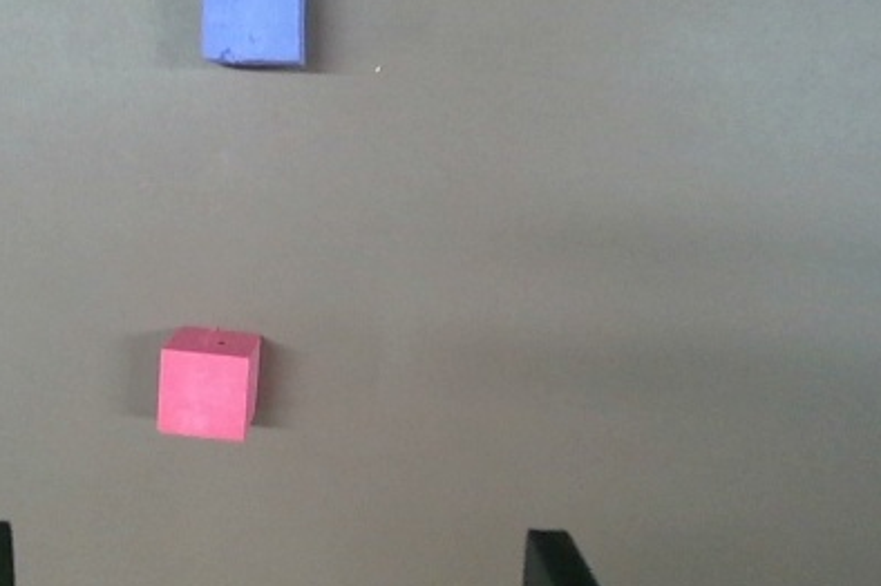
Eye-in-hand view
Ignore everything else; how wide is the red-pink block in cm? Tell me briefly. Best guess: 6.5 cm.
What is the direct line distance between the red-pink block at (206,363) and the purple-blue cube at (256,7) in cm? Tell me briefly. Approximately 23.2 cm.
